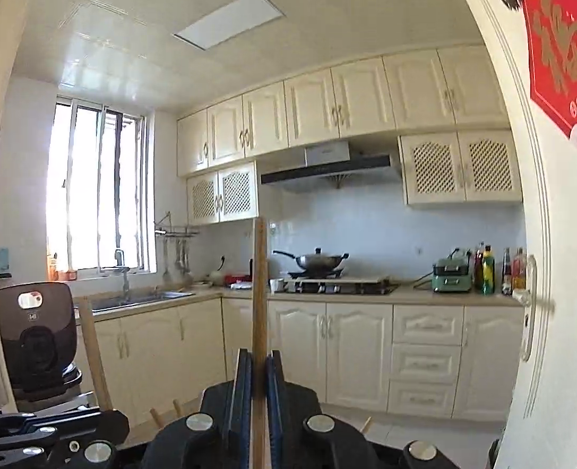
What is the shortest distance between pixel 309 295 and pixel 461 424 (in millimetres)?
1218

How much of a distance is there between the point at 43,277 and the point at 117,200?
0.86m

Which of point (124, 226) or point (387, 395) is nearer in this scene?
point (387, 395)

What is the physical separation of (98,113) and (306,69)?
160.5 cm

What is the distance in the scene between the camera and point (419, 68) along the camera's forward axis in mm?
1758

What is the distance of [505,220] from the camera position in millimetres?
1812

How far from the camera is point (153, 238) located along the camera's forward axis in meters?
2.45

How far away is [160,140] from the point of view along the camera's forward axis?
259.0cm

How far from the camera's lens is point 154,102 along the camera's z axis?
2.42 metres

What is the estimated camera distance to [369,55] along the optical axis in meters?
1.90

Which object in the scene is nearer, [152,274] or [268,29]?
[268,29]

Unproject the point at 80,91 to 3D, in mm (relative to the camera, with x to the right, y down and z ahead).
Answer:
(-1511, -1144, 1939)

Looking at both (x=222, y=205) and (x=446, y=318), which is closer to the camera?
(x=446, y=318)

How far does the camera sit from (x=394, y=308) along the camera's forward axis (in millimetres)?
1690

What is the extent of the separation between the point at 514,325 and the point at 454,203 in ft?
2.62

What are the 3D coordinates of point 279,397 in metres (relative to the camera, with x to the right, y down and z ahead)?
(-0.002, 0.046, 0.085)

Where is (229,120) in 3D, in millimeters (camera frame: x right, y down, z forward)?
(-445, -909, 2459)

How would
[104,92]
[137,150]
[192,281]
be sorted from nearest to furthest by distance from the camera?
[104,92], [137,150], [192,281]

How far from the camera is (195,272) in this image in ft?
9.19

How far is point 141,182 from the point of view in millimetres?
2488

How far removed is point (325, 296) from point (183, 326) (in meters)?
0.90

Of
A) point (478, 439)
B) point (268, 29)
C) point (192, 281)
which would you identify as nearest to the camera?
point (478, 439)

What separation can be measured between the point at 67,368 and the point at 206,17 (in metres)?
1.76
